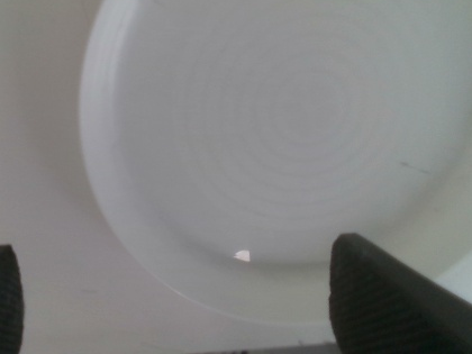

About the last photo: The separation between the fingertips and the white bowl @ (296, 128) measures eleven centimetres.
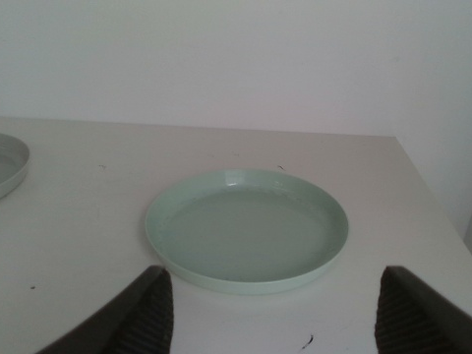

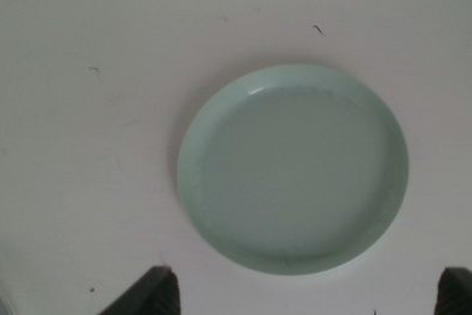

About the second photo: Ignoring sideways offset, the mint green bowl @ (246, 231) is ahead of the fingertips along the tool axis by twenty-eight centimetres.
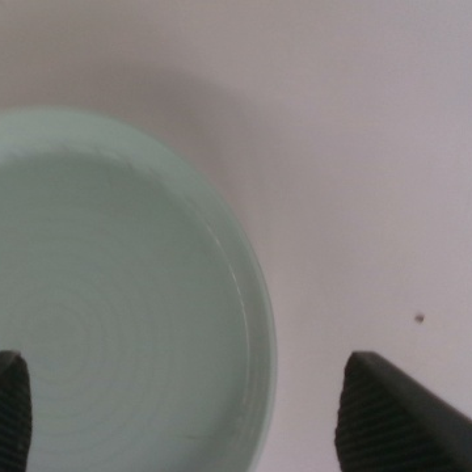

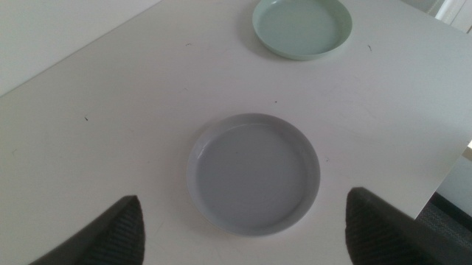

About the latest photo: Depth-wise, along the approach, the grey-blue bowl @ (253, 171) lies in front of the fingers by thirty-four centimetres.
